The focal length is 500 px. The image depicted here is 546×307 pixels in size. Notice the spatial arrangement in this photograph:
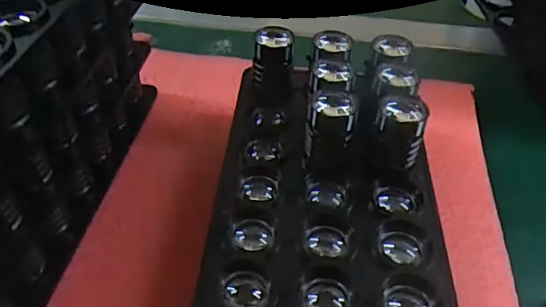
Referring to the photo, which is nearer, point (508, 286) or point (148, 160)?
point (508, 286)

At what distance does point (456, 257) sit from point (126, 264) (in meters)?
0.163

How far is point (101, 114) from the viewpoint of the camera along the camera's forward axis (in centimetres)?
27.5

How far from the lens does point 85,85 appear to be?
0.251 meters

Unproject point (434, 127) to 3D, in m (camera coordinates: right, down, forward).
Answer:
(0.103, -0.016, 0.317)

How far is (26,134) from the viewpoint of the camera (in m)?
0.204

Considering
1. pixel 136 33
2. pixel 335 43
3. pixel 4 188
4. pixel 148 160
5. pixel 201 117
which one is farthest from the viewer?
pixel 136 33

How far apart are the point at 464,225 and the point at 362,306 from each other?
10.3 centimetres

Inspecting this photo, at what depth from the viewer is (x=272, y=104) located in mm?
276

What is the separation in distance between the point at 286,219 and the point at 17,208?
0.113m

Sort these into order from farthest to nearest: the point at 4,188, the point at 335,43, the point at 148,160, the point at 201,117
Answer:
the point at 201,117, the point at 148,160, the point at 335,43, the point at 4,188

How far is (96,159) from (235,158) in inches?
3.29

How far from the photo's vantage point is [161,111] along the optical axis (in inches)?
12.85

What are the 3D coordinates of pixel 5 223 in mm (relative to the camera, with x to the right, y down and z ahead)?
(-106, 28, 198)

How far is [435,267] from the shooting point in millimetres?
203

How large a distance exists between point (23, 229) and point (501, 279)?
22.0 cm

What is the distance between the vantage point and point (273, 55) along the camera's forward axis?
27.3 centimetres

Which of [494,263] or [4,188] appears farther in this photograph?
[494,263]

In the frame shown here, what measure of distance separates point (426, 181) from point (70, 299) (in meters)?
0.174

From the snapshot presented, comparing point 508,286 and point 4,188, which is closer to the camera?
point 4,188

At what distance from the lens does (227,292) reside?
0.190 metres

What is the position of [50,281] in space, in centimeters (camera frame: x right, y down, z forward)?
(-10.6, 6.1, 23.6)

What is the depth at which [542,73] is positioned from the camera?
1.148ft
